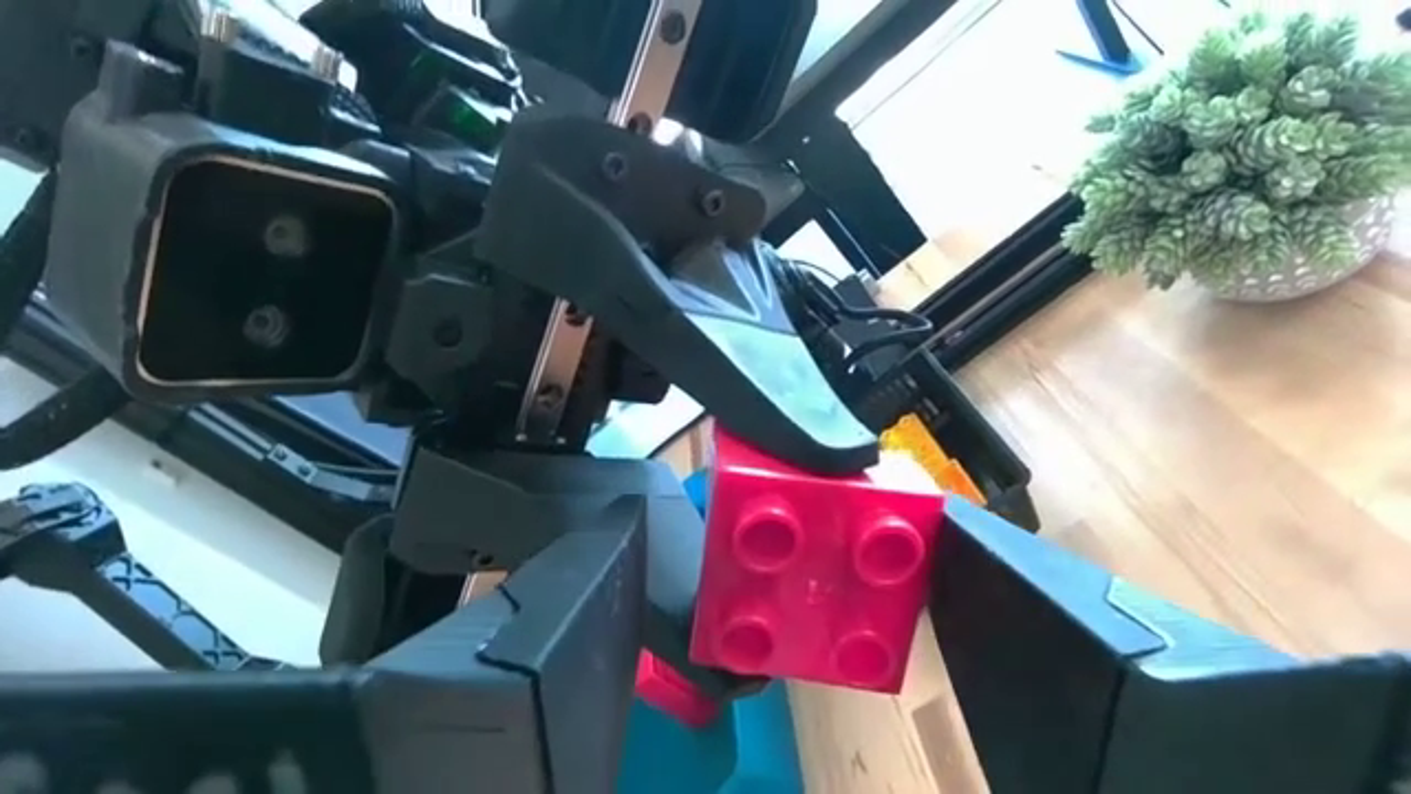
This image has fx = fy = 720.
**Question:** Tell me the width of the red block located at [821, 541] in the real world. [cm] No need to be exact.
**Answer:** 3 centimeters, roughly.

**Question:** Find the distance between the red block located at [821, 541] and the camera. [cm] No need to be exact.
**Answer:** 10 centimeters.

